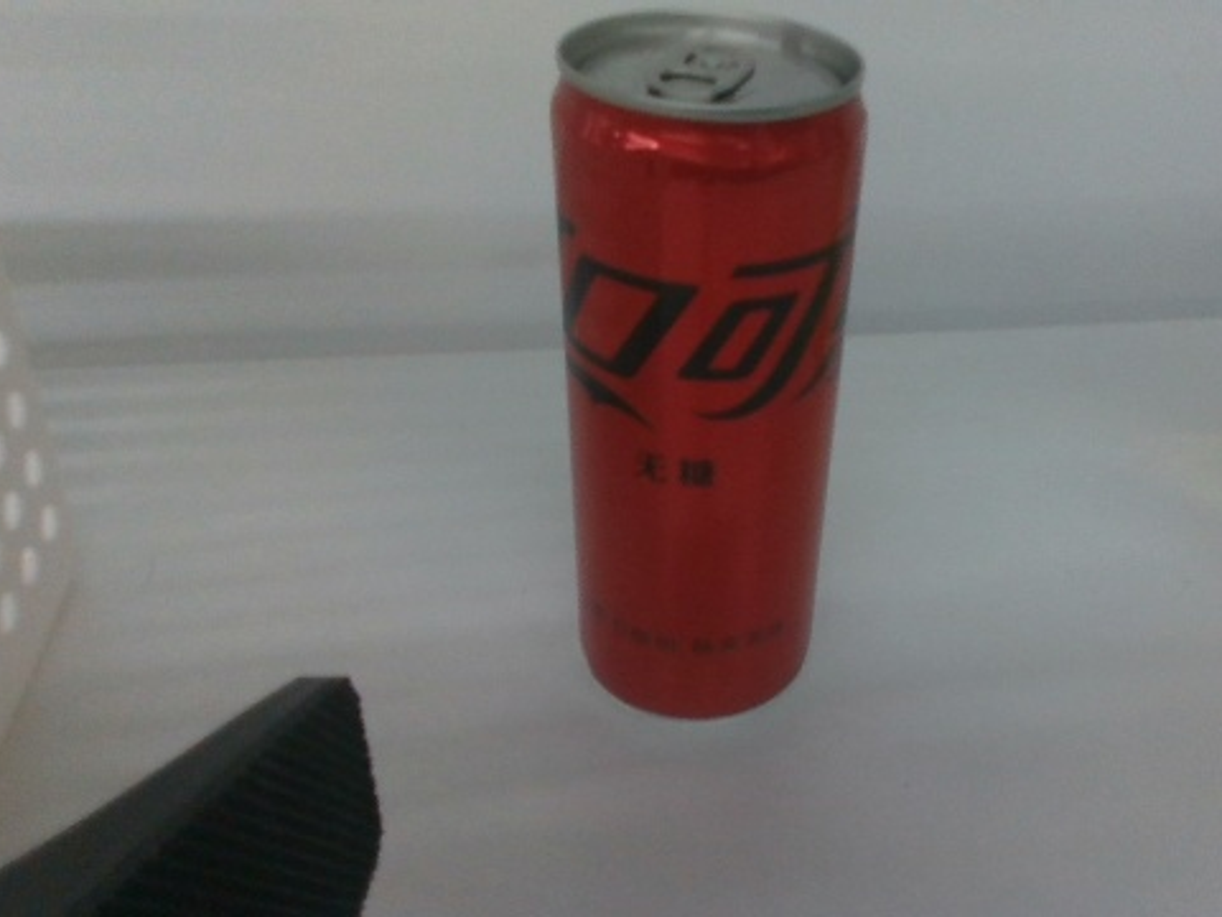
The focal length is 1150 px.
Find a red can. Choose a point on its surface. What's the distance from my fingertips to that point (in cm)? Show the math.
Where the fingertips would meet: pixel (821, 742), depth: about 11.9 cm
Red can: pixel (709, 110), depth: about 18.1 cm
Forward = object depth - fingertip depth = 18.1 - 11.9 = 6.2 cm
Right of the fingertips: about -1.6 cm
Down from the fingertips: about -8.4 cm
Total distance = sqrt(forward^2 + right^2 + down^2) = sqrt(6.2^2 + (-1.6)^2 + (-8.4)^2) = 10.6 cm
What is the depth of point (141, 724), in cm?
26.1
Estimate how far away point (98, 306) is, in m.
0.40
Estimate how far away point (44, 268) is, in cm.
39.3
